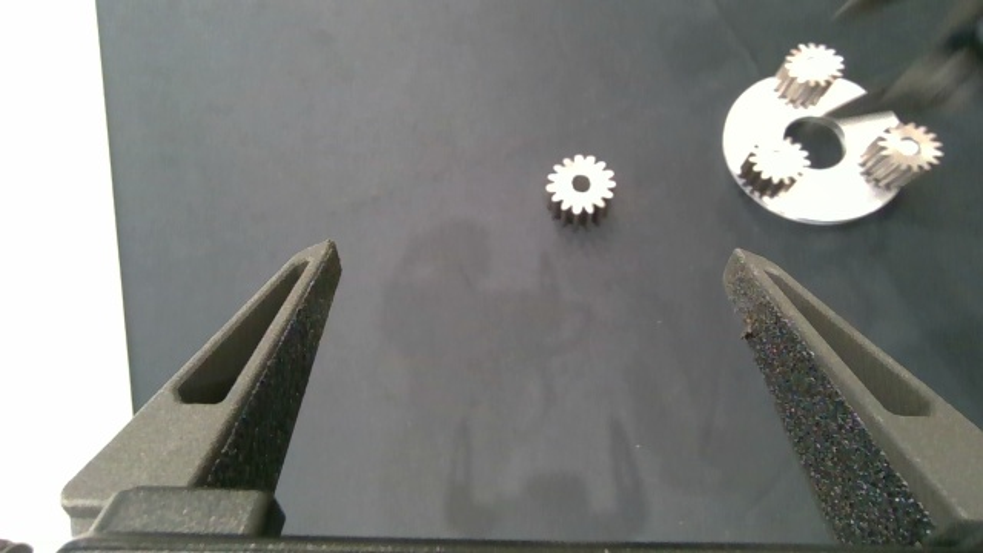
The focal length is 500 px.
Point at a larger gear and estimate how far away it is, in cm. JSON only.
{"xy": [902, 151], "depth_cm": 36.6}
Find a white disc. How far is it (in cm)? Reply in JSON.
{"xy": [837, 200], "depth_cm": 38.6}
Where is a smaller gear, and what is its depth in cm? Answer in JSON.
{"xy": [581, 183], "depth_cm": 39.3}
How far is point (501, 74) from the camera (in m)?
0.45
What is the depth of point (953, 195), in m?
0.38
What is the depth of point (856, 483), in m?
0.08
